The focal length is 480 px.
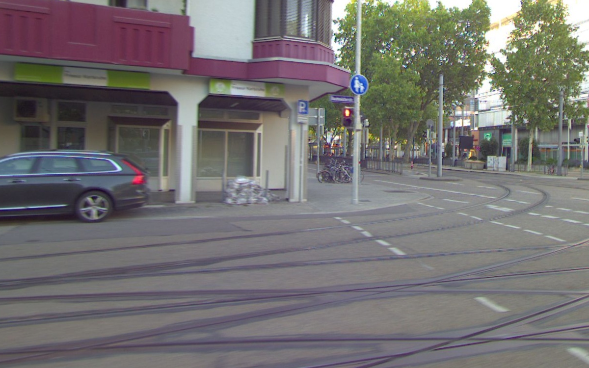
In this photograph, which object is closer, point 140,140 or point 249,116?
point 140,140

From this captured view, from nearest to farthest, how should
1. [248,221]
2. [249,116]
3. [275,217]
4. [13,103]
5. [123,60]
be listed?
[248,221], [275,217], [123,60], [13,103], [249,116]

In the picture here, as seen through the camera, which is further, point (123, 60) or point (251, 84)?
point (251, 84)

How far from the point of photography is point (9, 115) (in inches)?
633

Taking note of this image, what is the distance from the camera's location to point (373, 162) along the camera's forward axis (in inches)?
1609

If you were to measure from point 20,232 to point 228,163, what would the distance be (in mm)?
10440

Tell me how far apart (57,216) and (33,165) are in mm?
1151

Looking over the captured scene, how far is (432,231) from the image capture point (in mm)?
8894

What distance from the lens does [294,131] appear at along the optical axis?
14626 millimetres

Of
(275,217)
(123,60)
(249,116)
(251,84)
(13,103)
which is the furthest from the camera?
(249,116)

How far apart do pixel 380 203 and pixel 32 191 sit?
27.2 feet

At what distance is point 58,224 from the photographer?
978 centimetres

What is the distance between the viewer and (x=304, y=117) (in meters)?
14.6

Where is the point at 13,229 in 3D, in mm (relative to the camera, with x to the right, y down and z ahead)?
(-4854, 732, 9169)

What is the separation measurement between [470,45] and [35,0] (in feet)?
169

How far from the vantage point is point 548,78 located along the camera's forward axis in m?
39.5

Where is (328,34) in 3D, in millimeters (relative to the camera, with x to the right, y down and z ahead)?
(1028, -4378, 14385)

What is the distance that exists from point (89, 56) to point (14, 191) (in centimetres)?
342

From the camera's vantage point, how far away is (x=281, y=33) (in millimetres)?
13474

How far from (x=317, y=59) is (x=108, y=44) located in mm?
5224

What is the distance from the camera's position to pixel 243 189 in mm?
13951

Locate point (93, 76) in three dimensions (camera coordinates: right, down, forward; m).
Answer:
(-5.04, -2.64, 12.80)

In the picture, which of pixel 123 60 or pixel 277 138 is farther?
pixel 277 138
